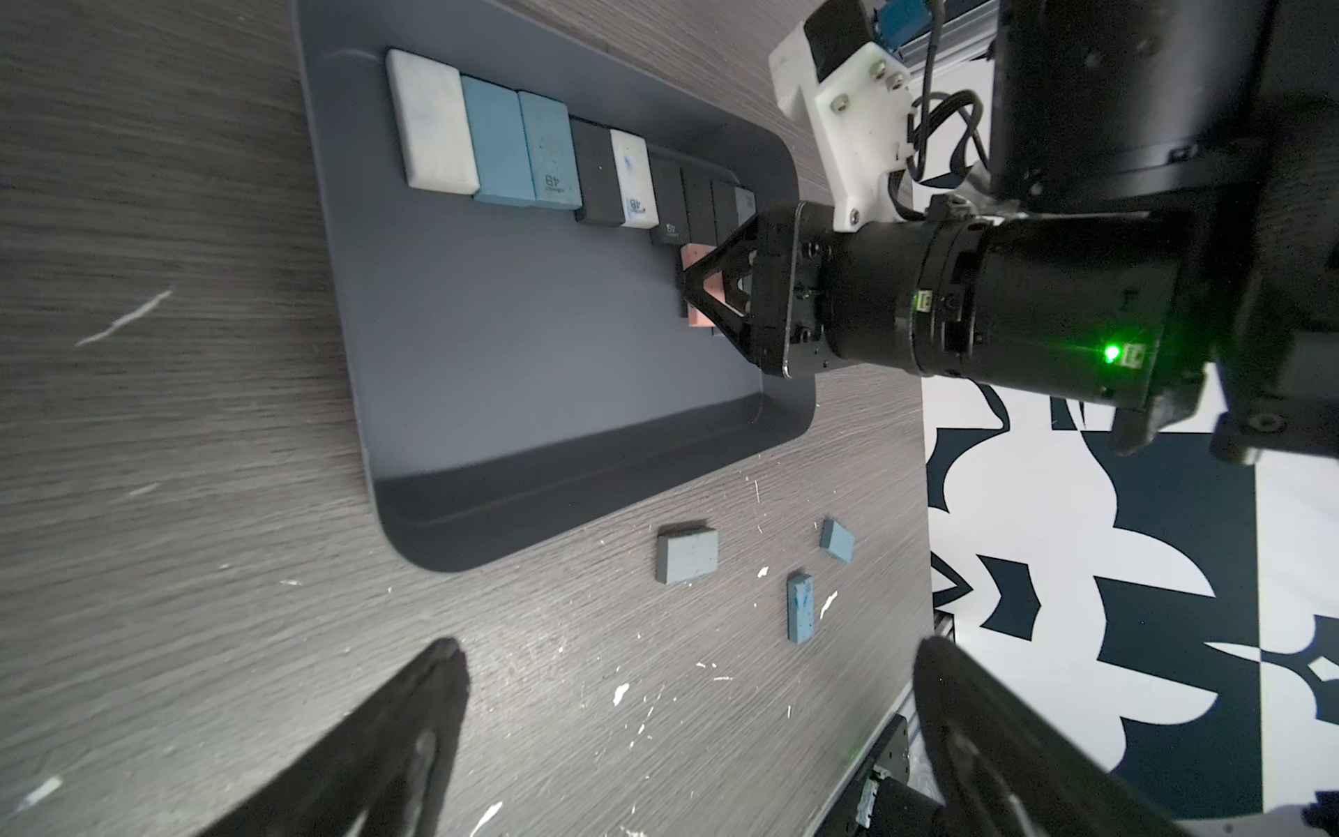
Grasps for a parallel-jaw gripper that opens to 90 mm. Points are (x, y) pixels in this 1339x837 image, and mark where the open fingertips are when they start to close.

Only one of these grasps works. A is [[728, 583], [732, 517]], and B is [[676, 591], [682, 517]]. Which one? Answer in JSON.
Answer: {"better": "B", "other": "misses"}

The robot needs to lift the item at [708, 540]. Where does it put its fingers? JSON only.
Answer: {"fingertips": [[683, 594], [686, 511]]}

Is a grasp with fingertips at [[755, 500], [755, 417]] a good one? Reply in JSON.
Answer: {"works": false, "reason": "off_balance"}

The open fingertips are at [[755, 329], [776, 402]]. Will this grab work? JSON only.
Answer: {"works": false, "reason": "finger_hits_object"}

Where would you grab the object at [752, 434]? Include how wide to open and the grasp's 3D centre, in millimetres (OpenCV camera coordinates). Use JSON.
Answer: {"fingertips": [[630, 511], [634, 443]], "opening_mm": 33, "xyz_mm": [-26, 37, 249]}

